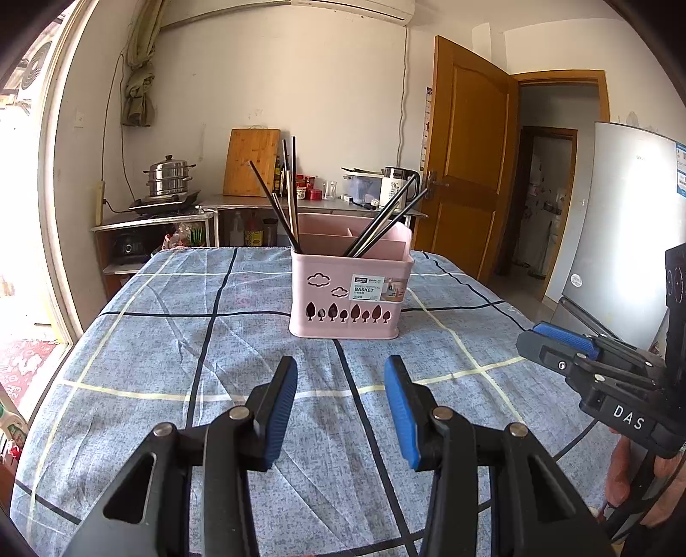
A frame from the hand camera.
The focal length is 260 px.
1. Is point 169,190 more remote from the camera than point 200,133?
no
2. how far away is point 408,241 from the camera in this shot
~0.32 meters
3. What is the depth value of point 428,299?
~0.45 meters
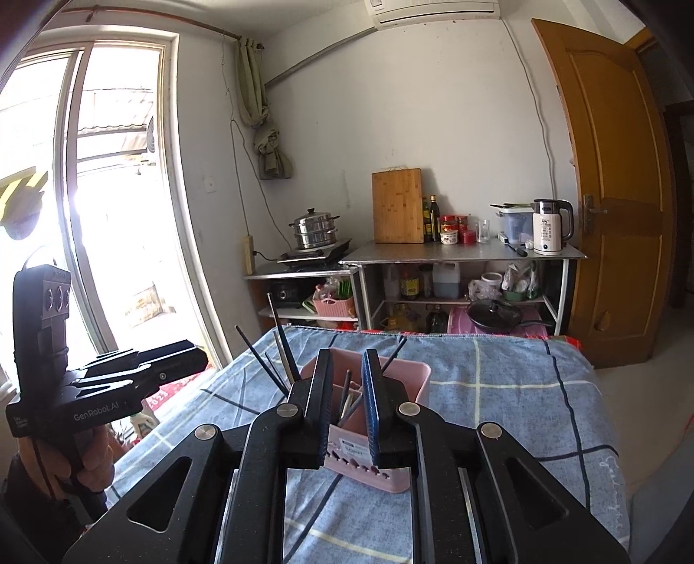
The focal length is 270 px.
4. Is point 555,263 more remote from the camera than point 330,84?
no
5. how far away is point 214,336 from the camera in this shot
~1.43 meters
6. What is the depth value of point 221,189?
~1.34 meters
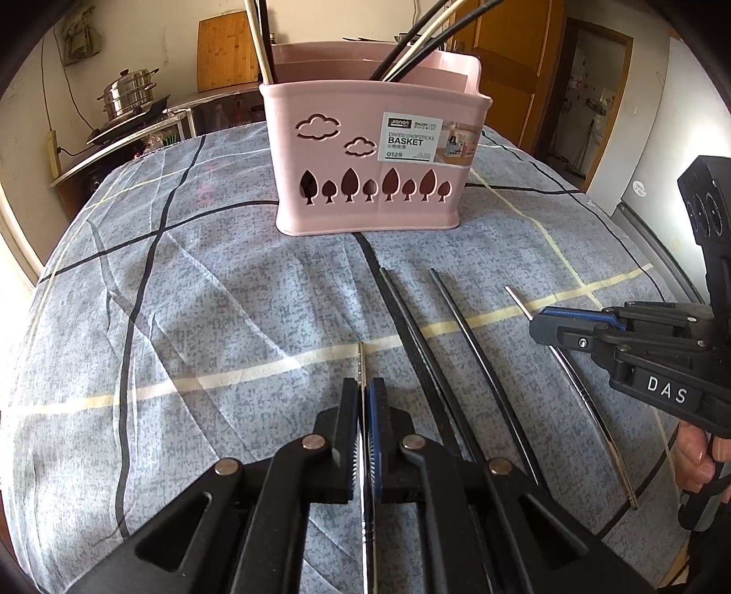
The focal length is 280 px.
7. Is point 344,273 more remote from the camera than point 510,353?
yes
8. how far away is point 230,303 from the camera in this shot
~0.15 meters
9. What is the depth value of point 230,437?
~0.11 meters
